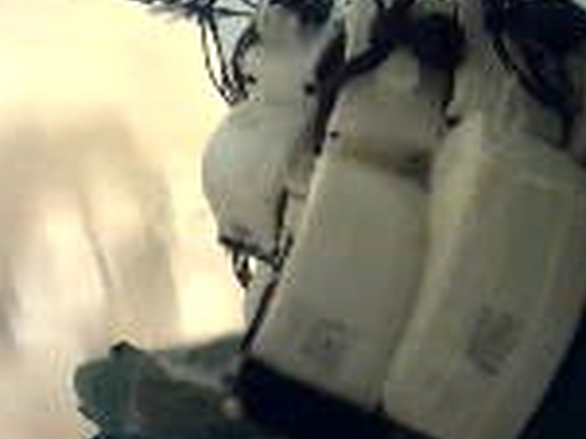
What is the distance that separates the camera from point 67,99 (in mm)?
332

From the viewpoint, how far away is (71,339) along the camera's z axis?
0.279m

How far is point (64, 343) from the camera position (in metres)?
0.268

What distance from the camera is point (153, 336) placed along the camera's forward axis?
1.324 feet

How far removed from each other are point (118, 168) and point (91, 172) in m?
0.051

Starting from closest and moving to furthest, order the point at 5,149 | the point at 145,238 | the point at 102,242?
the point at 5,149
the point at 102,242
the point at 145,238

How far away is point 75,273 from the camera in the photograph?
0.305 meters

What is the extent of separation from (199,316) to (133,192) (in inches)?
10.37

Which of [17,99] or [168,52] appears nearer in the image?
[17,99]

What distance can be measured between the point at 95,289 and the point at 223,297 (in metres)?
0.292

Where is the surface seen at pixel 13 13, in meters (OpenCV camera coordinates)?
(-0.384, -0.345, 0.250)

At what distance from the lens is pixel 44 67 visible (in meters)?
0.299

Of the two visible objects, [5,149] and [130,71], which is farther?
[130,71]

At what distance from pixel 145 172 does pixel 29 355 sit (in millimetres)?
343

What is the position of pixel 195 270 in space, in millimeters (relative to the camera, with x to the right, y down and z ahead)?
(-179, 96, 522)

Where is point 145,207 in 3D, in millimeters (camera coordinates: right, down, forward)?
(-240, -23, 438)

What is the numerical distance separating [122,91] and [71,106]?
11.4 cm

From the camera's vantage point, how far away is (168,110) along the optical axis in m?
0.532

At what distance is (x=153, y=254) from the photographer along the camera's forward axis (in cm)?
43.5

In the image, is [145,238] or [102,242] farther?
[145,238]

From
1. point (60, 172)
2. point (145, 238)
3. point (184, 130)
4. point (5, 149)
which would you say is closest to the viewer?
point (5, 149)

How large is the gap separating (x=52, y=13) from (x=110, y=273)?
46.1 cm

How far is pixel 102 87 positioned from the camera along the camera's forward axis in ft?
1.292
